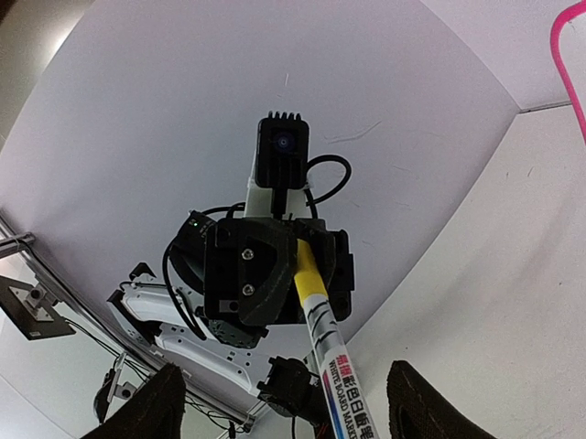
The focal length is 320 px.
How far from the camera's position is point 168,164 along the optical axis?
1.996ft

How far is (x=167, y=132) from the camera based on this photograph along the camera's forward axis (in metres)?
0.598

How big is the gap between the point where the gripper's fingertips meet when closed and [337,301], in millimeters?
117

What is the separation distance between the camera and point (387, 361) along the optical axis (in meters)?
0.499

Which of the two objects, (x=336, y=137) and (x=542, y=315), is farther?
(x=336, y=137)

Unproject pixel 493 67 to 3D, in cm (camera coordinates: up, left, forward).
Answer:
(37.0, -50.2, 58.6)

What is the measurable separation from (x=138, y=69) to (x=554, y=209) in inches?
32.16

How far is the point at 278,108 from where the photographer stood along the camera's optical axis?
23.86 inches

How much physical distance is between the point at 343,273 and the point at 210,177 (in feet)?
1.511

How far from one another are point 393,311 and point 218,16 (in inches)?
28.17

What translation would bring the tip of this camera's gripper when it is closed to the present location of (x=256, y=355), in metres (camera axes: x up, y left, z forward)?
(-0.168, 0.050, 0.384)

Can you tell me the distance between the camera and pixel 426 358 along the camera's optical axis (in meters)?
0.429

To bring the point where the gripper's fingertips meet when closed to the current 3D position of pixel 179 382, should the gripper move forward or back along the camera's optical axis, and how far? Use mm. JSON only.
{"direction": "back", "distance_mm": 19}

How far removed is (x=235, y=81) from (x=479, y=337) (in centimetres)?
62.3

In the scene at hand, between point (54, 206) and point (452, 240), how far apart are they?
0.886 metres

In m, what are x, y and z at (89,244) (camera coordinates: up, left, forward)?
(-0.055, 0.449, 0.623)

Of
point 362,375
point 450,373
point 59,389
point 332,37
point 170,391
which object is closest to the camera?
point 170,391

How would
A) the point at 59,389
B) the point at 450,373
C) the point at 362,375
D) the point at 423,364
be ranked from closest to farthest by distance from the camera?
the point at 450,373 < the point at 423,364 < the point at 362,375 < the point at 59,389

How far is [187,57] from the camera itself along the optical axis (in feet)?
1.889

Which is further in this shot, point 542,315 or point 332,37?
point 332,37

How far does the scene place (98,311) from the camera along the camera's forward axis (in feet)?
2.130

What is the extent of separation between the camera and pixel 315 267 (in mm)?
136

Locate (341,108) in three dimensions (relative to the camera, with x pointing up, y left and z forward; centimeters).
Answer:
(23.0, -11.2, 61.3)

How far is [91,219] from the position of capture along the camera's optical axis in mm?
615

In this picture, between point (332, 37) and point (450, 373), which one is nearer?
point (450, 373)

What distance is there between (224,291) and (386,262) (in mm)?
530

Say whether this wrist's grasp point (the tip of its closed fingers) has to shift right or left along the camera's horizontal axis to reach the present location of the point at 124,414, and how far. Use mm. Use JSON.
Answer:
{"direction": "left", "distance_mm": 41}
